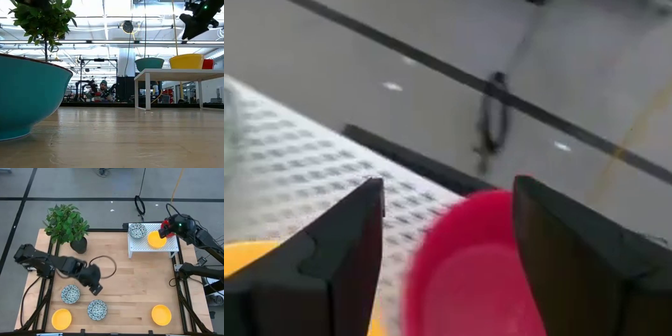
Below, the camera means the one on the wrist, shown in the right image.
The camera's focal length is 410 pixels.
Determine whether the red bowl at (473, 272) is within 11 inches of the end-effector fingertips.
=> yes
